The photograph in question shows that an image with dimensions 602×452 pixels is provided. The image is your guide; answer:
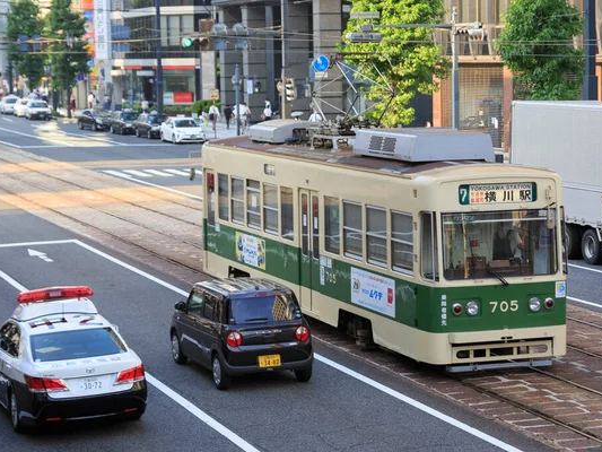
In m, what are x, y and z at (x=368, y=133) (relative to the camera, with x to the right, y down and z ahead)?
(1.11, -1.51, 20.46)

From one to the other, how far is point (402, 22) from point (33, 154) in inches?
1070

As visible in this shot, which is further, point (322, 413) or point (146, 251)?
point (146, 251)

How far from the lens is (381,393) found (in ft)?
58.0

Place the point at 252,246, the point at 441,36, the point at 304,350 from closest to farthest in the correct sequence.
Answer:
the point at 304,350 → the point at 252,246 → the point at 441,36

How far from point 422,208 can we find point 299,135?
22.9 ft

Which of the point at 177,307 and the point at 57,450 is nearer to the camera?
the point at 57,450

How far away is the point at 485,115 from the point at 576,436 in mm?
45070

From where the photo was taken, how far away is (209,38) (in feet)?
158

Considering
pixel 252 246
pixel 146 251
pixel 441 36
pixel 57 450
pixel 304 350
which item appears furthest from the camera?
pixel 441 36

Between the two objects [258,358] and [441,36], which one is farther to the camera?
[441,36]

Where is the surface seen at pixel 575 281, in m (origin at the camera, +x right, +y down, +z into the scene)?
(6.00, 1.22, 27.28)

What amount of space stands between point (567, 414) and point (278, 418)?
380cm

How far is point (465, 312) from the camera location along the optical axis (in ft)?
59.1

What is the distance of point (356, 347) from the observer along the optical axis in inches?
821

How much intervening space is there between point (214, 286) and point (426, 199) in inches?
139

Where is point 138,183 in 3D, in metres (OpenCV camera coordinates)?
(-6.58, -1.71, 50.42)

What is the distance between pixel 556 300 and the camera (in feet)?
60.6

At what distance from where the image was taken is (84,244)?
113 feet

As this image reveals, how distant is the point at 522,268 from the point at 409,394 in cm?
257

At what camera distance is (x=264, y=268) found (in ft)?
78.2

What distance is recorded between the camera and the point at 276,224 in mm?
23171

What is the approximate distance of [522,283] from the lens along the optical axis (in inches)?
720
